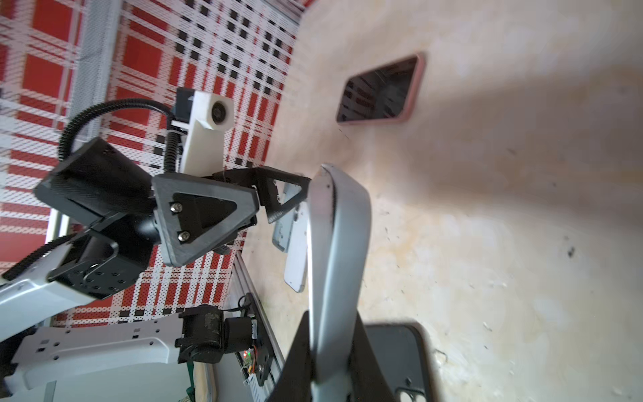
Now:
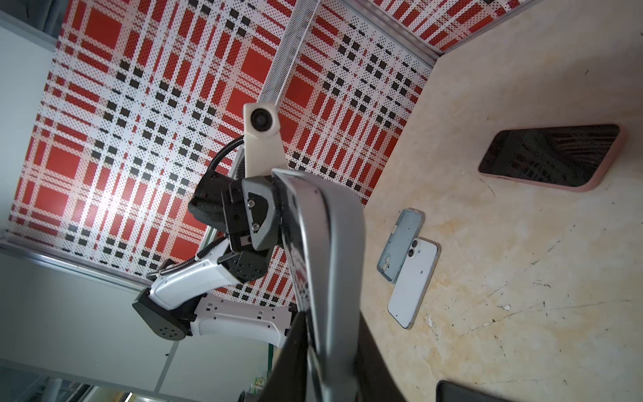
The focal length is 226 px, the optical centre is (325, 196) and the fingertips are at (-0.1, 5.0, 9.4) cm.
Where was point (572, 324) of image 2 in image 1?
[403, 240]
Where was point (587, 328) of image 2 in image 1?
[411, 240]
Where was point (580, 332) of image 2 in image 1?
[408, 245]
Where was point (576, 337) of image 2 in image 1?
[406, 251]
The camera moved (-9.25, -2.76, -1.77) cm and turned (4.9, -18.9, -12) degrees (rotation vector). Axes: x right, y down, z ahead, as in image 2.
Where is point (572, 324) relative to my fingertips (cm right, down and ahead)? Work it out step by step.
Same point in image 1: (403, 240)
Lens distortion: small
Corrected for the turn = (403, 240) rotated by (-4.9, 18.9, 12) degrees = (487, 299)
Shift in x = 487 - 572 = -85 px
Pixels from centre = 487 - 325 = 162 px
Depth = (focal length · move right - pixels from centre · move ahead) / shift = (226 · (-9.25) - 162 · (-1.77)) / (-85) = (-2090.5 - (-286.74)) / (-85) = -1803.76 / (-85) = 21.2 cm
Right of the camera ≈ 23.3 cm
Down from the camera ≈ 11.3 cm
Offset = (right, down, depth) - fingertips = (23.3, 11.3, 21.2) - (-0.1, 5.0, 9.4) = (23.4, 6.3, 11.8) cm
Would the fingertips close on that exact spot? no
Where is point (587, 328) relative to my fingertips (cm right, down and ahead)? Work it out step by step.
Same point in image 1: (411, 240)
Lens distortion: small
Corrected for the turn = (411, 240) rotated by (-4.9, 18.9, 12) degrees = (499, 302)
Shift in x = 499 - 587 = -88 px
Pixels from centre = 499 - 325 = 174 px
Depth = (focal length · move right - pixels from centre · move ahead) / shift = (226 · (-9.25) - 174 · (-1.77)) / (-88) = (-2090.5 - (-307.98)) / (-88) = -1782.52 / (-88) = 20.3 cm
Right of the camera ≈ 23.6 cm
Down from the camera ≈ 11.2 cm
Offset = (right, down, depth) - fingertips = (23.6, 11.2, 20.3) - (-0.1, 5.0, 9.4) = (23.7, 6.2, 10.9) cm
Would the fingertips close on that exact spot? no
